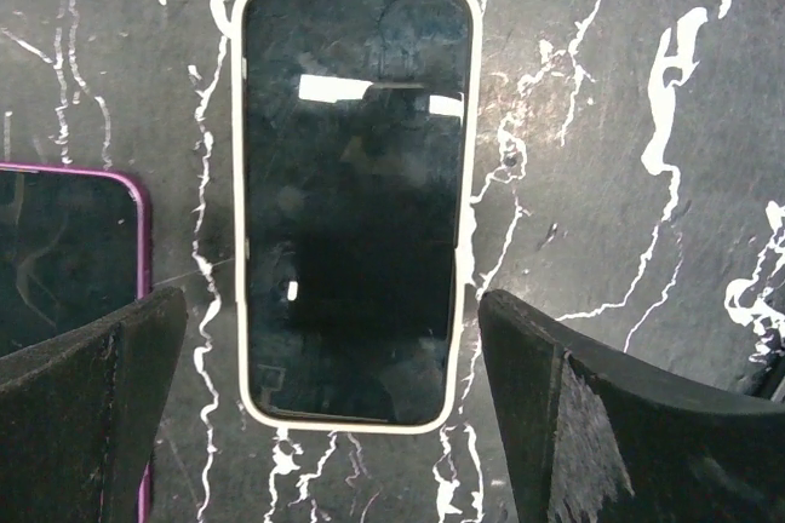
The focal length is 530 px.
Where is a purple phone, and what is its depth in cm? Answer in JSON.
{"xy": [43, 263], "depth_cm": 18.5}
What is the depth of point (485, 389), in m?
0.20
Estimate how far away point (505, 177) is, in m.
0.18
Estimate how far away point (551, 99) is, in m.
0.17
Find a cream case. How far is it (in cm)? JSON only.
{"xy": [354, 196], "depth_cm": 17.0}
